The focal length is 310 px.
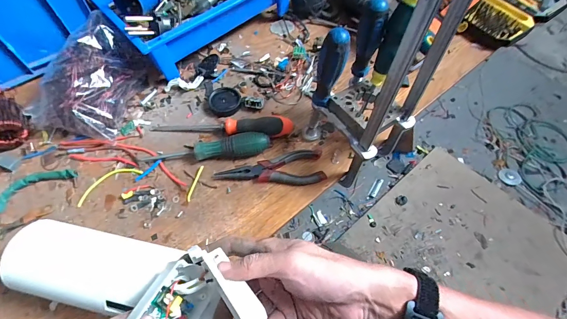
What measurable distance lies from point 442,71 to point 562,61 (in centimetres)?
179.4

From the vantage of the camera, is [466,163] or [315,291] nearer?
[315,291]

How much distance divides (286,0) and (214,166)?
0.359 metres

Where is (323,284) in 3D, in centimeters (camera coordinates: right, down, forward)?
(3.2, 10.1, 25.0)

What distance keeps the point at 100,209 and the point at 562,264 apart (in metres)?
1.363

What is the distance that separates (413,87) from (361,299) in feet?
0.824

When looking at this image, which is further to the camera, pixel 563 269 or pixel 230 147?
pixel 563 269

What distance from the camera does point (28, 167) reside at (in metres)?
0.465

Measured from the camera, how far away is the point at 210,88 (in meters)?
0.541

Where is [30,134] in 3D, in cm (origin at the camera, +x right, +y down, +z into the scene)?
(-39.7, -4.0, 48.5)

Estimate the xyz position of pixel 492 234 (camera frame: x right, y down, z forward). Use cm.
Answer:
(73.4, 26.3, 109.0)

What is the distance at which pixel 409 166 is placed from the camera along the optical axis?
1.283m

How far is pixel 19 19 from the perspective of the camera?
19.44 inches

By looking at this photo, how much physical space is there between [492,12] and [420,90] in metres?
0.373

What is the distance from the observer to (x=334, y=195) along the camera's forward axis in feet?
4.065

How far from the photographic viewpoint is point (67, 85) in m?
0.467

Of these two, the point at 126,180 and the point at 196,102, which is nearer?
the point at 126,180

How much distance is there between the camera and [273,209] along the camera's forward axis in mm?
429

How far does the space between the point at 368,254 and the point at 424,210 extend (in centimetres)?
28.4

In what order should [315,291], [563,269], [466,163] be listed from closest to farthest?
[315,291] → [563,269] → [466,163]

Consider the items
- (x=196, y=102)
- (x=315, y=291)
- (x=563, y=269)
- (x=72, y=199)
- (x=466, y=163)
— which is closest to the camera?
(x=315, y=291)

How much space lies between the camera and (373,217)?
1.146 m

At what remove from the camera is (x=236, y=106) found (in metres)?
0.511
